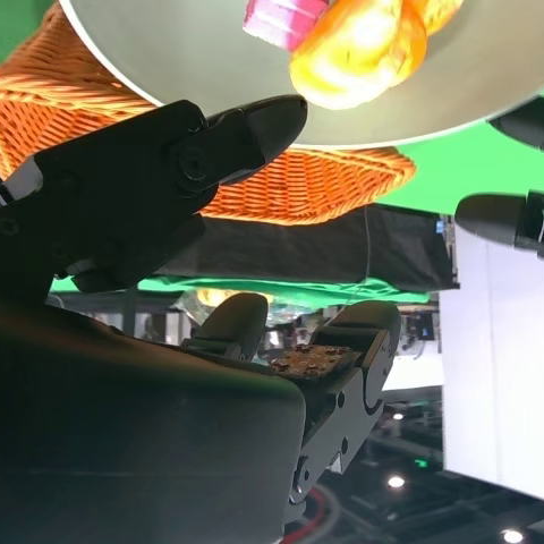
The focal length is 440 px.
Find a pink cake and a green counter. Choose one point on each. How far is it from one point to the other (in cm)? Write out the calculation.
Pink cake: pixel (282, 17), depth ≈ 18.7 cm
Green counter: pixel (462, 159), depth ≈ 53.1 cm
Gap in the image plane ≈ 19.0 cm
Depth gap = 53.1 − 18.7 = 34.4 cm
Total distance = √(gap in the image plane² + depth gap²) = √(19.0² + 34.4²) = 39.3 cm
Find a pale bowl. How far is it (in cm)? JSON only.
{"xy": [519, 68], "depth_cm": 20.9}
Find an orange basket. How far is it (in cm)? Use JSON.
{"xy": [294, 187], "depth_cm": 47.3}
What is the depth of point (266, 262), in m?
0.949
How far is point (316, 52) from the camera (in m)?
0.189
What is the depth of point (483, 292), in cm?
244.1
